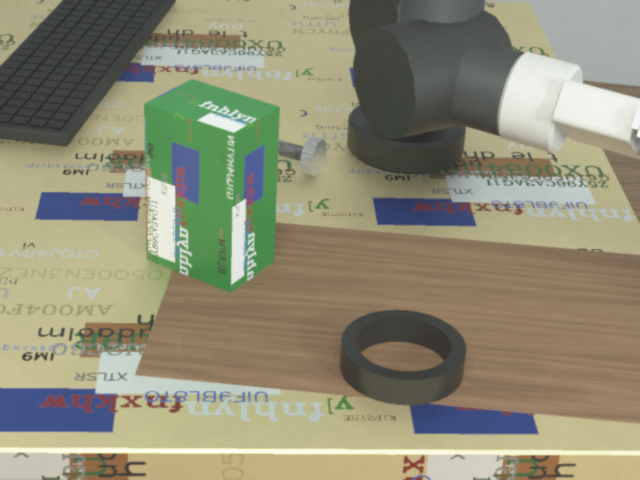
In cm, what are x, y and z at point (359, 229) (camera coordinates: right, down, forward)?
(3.7, -1.0, 135.3)

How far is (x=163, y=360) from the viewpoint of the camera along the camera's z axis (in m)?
1.151

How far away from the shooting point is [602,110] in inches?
43.32

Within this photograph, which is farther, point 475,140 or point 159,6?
point 159,6

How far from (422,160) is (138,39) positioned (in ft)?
1.420

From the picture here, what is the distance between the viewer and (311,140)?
1427 mm

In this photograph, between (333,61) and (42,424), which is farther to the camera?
(333,61)

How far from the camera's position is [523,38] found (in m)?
1.795

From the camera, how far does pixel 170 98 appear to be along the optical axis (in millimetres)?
1219

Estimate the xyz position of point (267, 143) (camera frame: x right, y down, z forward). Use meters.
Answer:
(-0.045, -0.082, 1.217)

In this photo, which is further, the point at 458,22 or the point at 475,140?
the point at 475,140

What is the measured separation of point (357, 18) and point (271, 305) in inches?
13.90

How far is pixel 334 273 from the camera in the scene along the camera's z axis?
4.202 feet

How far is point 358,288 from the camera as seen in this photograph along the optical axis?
49.63 inches

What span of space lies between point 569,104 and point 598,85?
2614 millimetres

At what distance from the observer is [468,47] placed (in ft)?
3.810

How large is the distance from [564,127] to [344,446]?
0.304m
